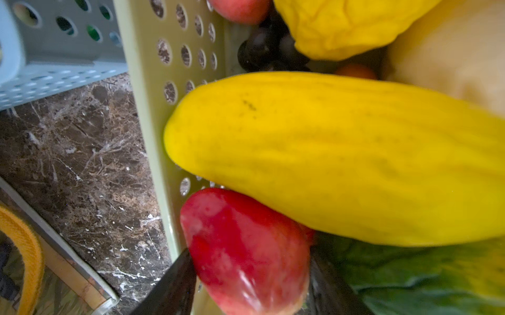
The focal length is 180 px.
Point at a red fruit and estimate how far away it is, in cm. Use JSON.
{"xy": [246, 253], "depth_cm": 7.1}
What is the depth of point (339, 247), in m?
0.09
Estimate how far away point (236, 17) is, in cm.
9.5
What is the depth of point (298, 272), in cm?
7.8
